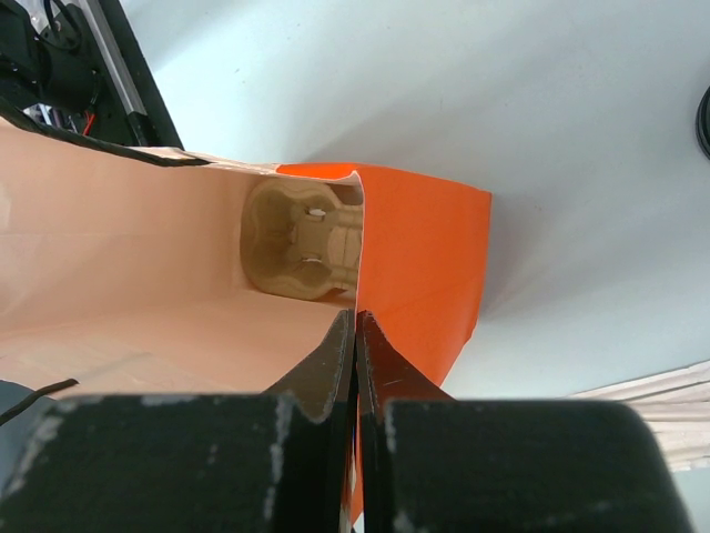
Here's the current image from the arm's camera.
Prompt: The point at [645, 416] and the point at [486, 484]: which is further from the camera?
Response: The point at [645, 416].

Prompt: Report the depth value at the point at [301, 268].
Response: 41.6 cm.

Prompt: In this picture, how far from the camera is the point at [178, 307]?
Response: 33.7 cm.

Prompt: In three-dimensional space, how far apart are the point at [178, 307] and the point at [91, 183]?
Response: 10.8 cm.

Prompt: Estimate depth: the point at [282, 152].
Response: 43.4 cm.

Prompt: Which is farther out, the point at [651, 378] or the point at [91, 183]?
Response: The point at [651, 378].

